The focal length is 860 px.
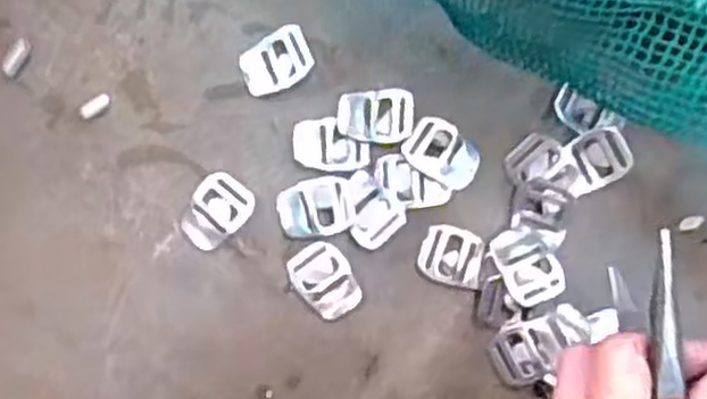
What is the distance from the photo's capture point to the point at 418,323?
0.45 metres

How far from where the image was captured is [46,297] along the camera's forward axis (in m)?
0.45

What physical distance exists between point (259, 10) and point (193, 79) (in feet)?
0.17

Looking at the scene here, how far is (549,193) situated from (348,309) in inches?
4.69

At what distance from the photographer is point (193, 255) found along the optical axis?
0.45 m

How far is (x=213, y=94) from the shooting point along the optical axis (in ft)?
1.50

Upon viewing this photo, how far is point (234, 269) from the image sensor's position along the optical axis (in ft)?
1.48

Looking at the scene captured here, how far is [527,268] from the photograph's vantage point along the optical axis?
0.43 metres

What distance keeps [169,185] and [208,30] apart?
3.43 inches

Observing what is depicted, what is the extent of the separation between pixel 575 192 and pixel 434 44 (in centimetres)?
10.7

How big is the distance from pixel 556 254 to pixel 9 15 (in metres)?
0.32

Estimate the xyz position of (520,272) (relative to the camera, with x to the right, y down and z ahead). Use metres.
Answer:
(0.083, 0.036, 0.429)

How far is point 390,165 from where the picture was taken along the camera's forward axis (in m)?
0.45

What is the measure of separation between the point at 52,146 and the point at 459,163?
0.717ft

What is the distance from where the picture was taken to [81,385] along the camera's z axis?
0.45 meters

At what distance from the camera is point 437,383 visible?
44.4cm

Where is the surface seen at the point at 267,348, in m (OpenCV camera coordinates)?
(-0.045, 0.078, 0.447)

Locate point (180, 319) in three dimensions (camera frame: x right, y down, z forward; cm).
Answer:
(-9.2, 6.4, 44.9)
